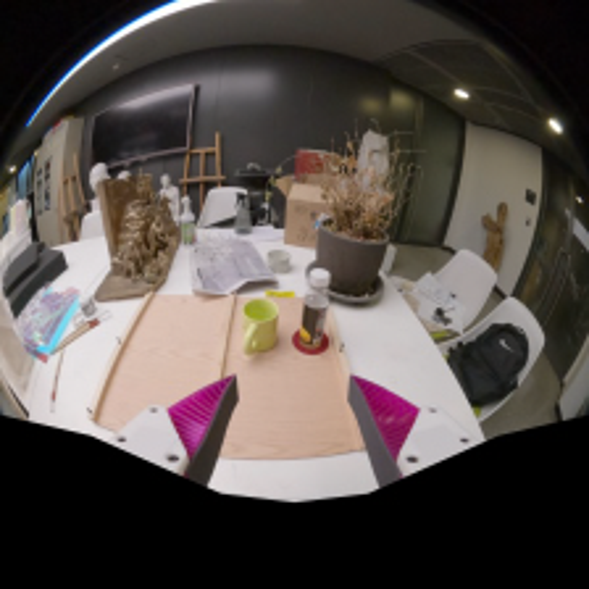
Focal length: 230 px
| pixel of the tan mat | <185, 356> |
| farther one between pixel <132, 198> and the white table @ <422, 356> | pixel <132, 198> |
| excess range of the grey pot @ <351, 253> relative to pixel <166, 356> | 6.2 inches |
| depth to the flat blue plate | not found |
